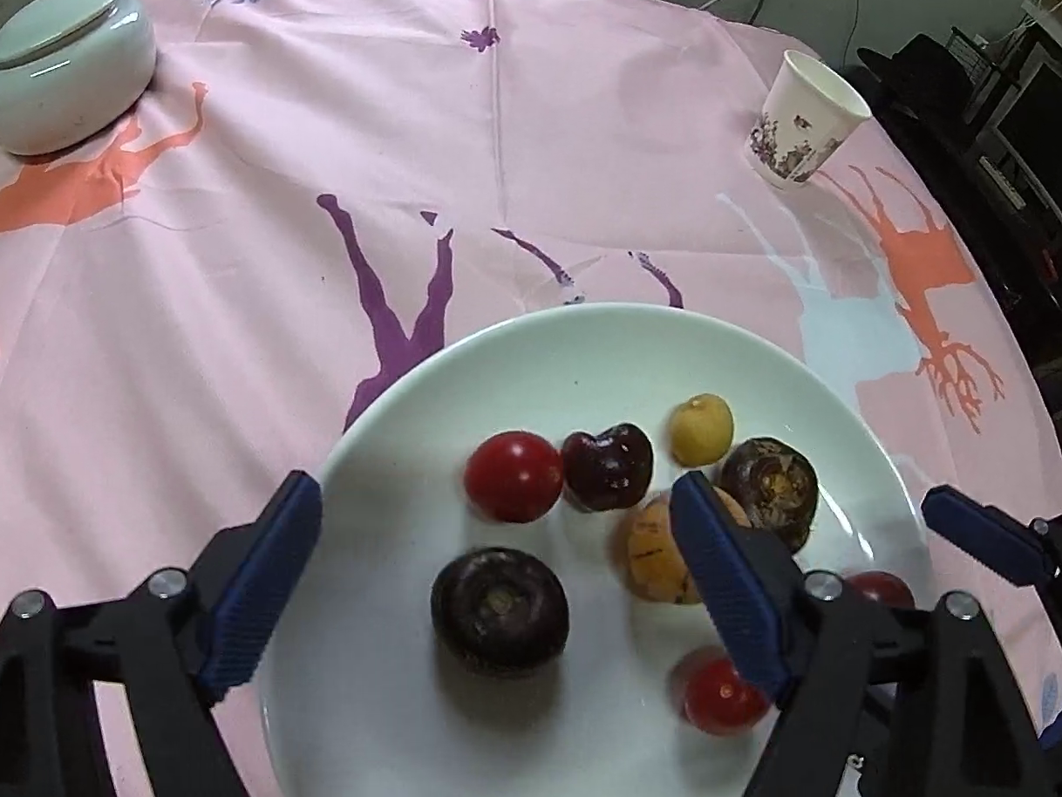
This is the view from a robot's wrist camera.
If the picture were reflected across its vertical centre line, is the dark round fruit at (x=498, y=609) then to the left or right of the paper cup?
=> right
Splitting the image down the middle and listing items per half, on which half's list, right or left, does the paper cup not appear?
=> left
If the two objects were slid sideways until they lined up along the camera's line of sight, which would be blocked from view, the paper cup or the dark round fruit at (x=498, y=609)?
=> the paper cup
Which wording, closer to or farther from, turns 'the paper cup is ___ the lens than the red tomato at (x=512, y=474)' into a correct statement?
=> farther from
